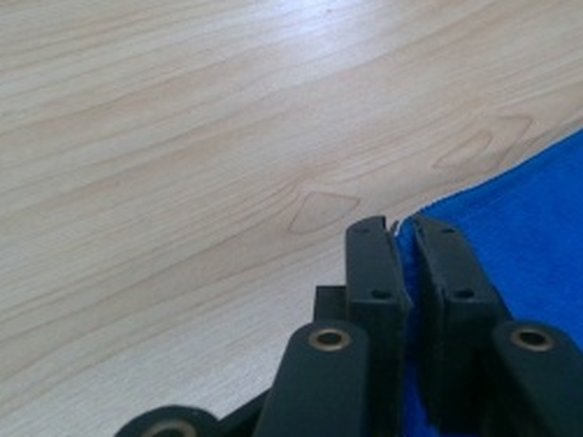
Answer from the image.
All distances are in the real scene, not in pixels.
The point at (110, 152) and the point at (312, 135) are 3.1 in apart.
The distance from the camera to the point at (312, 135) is 8.3 in.
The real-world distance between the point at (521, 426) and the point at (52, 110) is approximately 8.1 in.
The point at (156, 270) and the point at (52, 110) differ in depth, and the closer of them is the point at (156, 270).
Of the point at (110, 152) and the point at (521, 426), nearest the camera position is the point at (521, 426).
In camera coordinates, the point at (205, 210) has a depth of 7.5 in.
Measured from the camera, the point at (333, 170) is 8.0 in away.
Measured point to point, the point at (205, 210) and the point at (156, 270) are 1.1 in apart.
